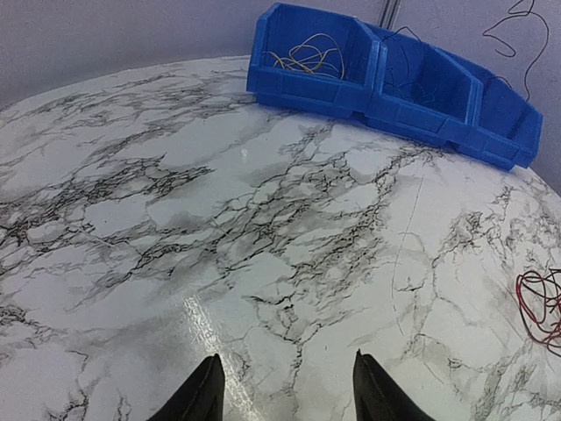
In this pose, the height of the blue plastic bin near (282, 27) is eleven centimetres.
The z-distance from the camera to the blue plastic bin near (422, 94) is forty-seven centimetres.
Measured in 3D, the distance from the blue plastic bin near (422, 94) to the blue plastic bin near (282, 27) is twenty-eight centimetres.
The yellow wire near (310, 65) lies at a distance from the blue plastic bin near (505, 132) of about thirty-eight centimetres.
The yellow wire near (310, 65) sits fifty centimetres from the camera.
